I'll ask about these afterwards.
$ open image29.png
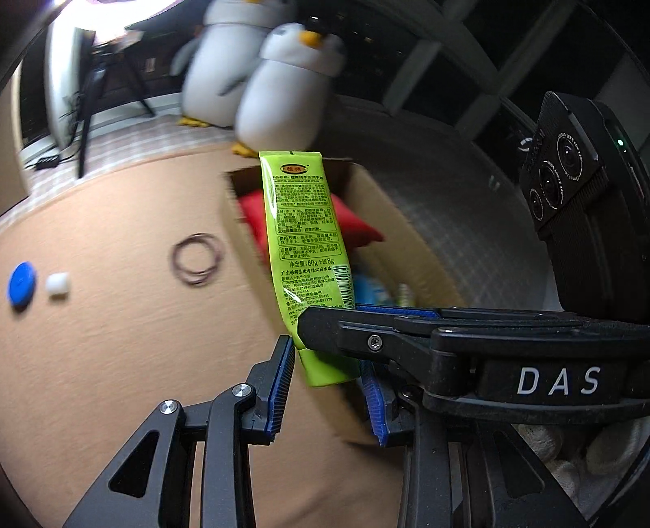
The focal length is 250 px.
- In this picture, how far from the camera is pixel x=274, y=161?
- 13.8cm.
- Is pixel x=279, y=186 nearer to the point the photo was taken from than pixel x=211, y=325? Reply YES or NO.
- YES.
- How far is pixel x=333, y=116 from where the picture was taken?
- Maybe 30.3cm.
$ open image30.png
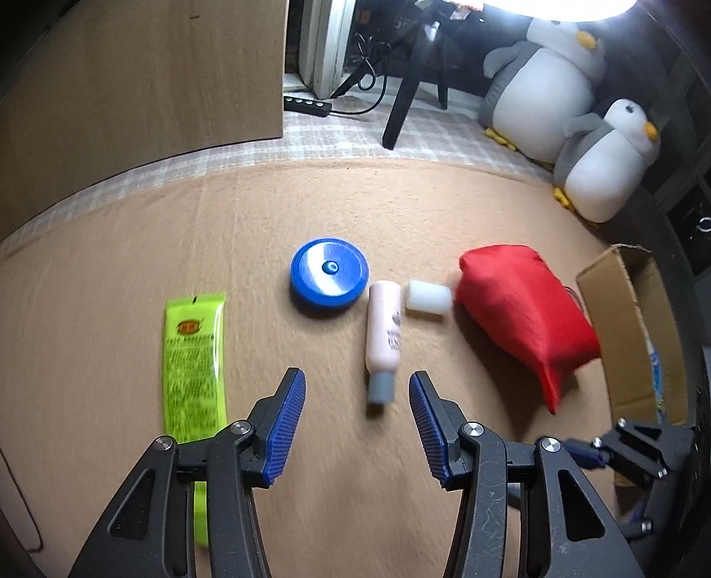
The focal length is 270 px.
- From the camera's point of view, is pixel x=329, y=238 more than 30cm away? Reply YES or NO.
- NO.
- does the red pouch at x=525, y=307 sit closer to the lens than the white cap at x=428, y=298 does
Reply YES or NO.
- YES.
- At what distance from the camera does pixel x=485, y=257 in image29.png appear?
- Close to 44.3cm.
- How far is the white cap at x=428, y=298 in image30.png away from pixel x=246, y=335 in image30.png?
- That's roughly 11.9cm.
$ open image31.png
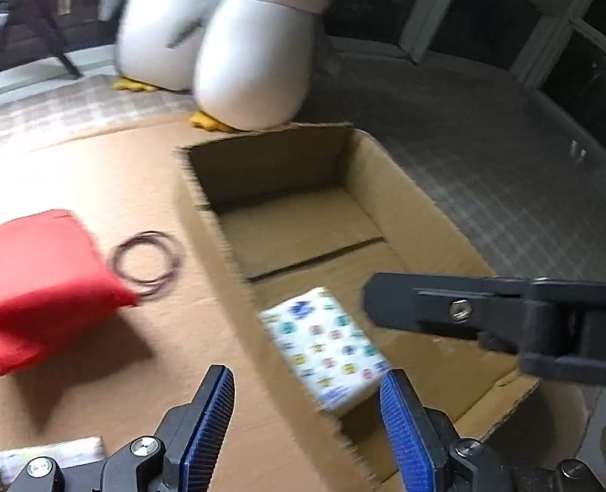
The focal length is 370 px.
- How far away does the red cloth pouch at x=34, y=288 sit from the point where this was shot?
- The camera is 16.6cm from the red cloth pouch at x=34, y=288.
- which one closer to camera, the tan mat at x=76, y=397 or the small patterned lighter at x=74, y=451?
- It looks like the small patterned lighter is nearer.
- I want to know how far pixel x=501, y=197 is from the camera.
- That's 48.0cm.
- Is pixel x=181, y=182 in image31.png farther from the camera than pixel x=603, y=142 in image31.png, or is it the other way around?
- pixel x=603, y=142 in image31.png
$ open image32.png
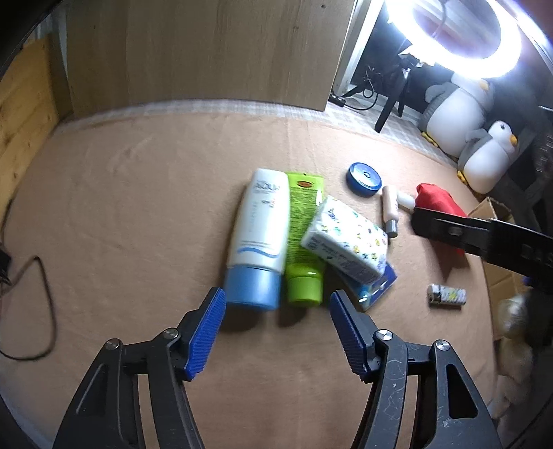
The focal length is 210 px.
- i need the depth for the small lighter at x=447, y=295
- 19.8cm, roughly.
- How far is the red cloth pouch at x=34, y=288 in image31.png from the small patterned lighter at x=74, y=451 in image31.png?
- Straight line: 9.2cm.
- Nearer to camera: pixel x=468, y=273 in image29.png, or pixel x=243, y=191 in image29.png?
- Pixel x=243, y=191 in image29.png is the nearer one.
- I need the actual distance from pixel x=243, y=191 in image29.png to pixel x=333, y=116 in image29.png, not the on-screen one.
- Best guess: 18.8cm.
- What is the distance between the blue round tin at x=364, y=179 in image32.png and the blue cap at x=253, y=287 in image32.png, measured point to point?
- roughly 19.6cm
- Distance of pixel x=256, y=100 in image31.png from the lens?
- Around 35.0cm.
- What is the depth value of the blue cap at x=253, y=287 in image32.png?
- The camera is 15.4cm from the blue cap at x=253, y=287 in image32.png.
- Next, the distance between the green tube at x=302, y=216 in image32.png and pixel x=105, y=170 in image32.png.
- Estimated: 26.7cm.
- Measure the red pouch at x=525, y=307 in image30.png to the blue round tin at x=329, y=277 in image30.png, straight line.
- It's about 12.4cm.
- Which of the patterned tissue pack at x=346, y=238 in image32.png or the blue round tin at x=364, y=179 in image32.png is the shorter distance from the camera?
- The patterned tissue pack sits closer.
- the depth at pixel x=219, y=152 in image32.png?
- Roughly 24.9cm.
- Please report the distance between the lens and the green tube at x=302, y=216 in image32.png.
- Estimated at 21.1cm.
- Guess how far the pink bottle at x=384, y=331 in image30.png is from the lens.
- It's roughly 15.5cm from the lens.
